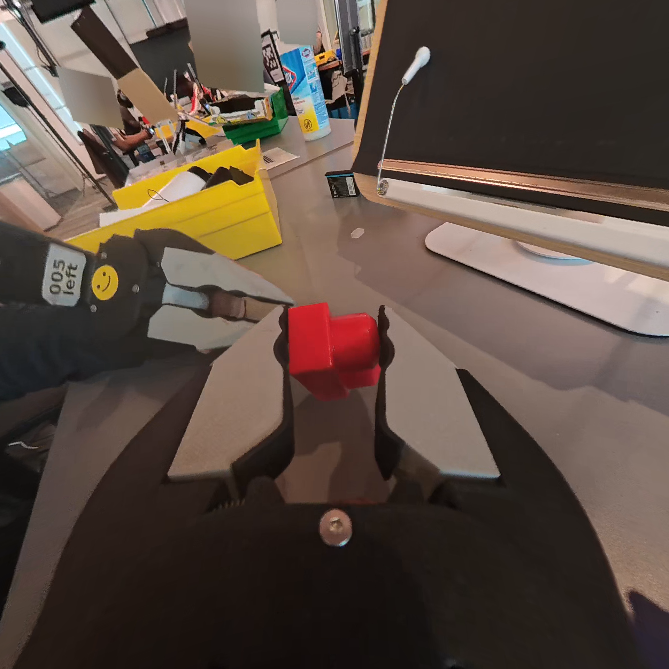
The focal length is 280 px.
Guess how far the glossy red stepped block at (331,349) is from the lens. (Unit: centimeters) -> 11.7cm from the camera.
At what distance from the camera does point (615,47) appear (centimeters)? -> Looks like 13.3cm.
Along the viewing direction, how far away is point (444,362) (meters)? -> The depth is 0.096m.
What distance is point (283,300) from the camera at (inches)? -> About 7.1in from the camera.
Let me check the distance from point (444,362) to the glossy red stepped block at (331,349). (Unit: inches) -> Roughly 1.7in in a straight line.
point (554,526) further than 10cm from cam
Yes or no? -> no
